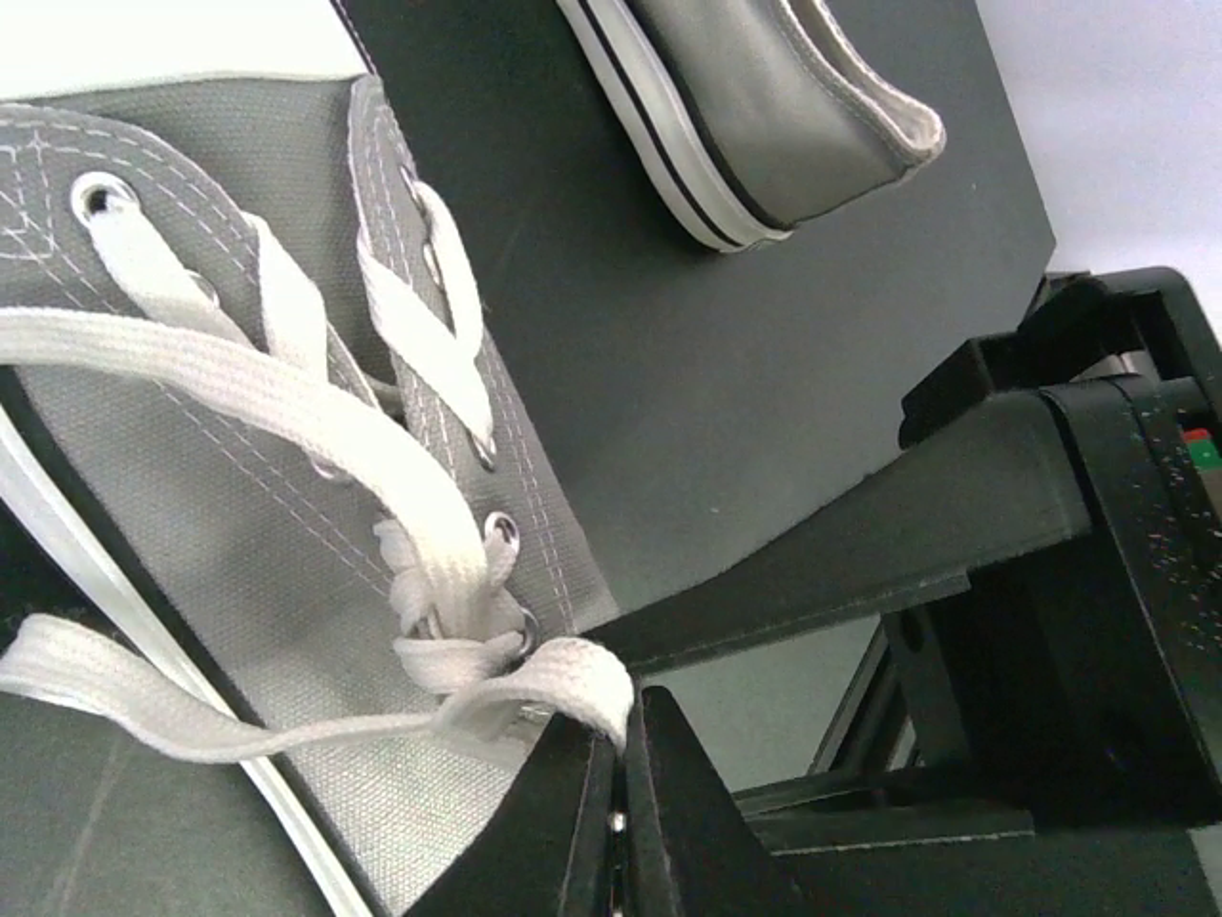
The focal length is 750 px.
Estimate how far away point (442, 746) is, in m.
0.131
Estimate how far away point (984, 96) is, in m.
0.472
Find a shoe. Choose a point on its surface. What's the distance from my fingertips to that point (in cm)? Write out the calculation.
Where the fingertips would meet: pixel (617, 723), depth ≈ 9.6 cm
Shoe: pixel (249, 449), depth ≈ 12.1 cm
Forward = object depth − fingertip depth = 12.1 − 9.6 = 2.5 cm
Right of the fingertips ≈ -6.0 cm
Down from the fingertips ≈ -3.5 cm
Straight-line distance = √(forward² + right² + down²) = √(2.5² + (-6.0)² + (-3.5)²) = 7.4 cm
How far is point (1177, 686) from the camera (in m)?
0.084
